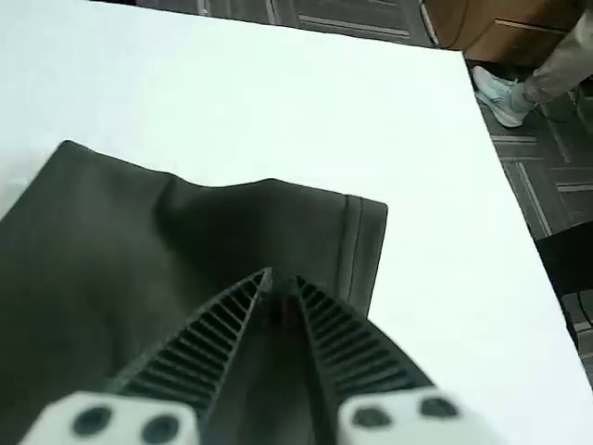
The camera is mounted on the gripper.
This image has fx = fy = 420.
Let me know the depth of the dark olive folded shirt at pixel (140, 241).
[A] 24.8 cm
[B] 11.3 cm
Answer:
A
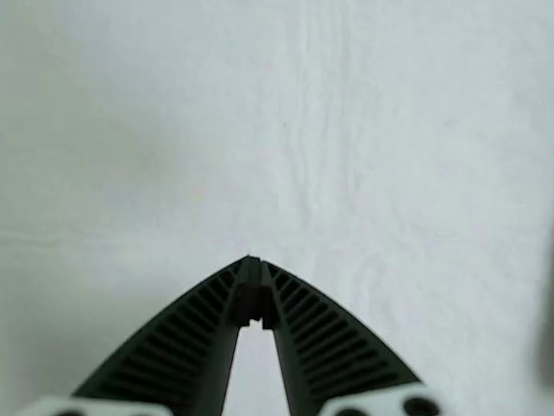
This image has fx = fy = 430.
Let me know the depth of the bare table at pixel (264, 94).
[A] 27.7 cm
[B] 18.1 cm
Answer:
B
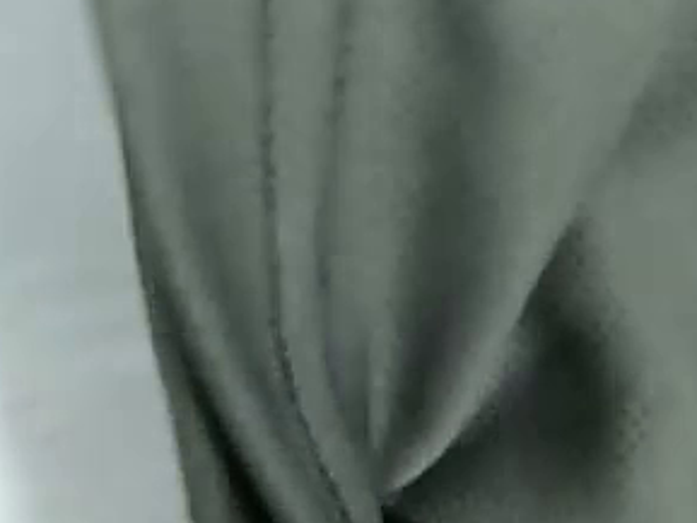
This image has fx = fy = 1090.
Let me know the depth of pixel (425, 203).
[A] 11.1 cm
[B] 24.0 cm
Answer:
A
